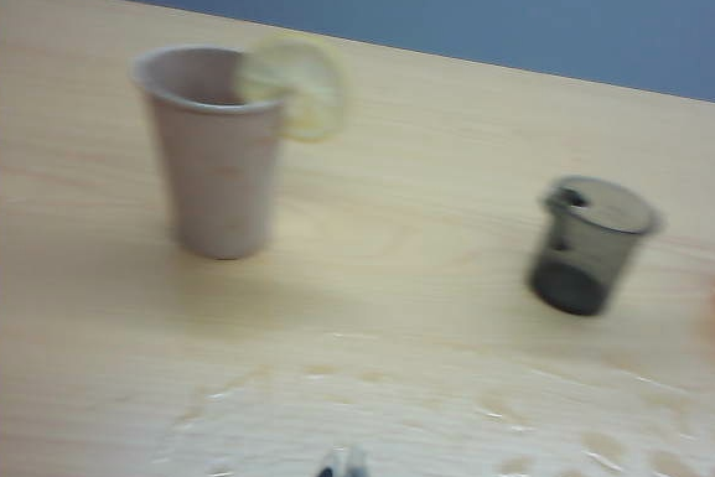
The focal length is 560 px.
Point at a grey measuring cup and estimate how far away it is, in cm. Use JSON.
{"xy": [576, 249], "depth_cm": 30.4}
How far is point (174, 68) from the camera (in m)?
0.290
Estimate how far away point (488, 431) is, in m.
0.251
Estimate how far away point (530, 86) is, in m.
0.639
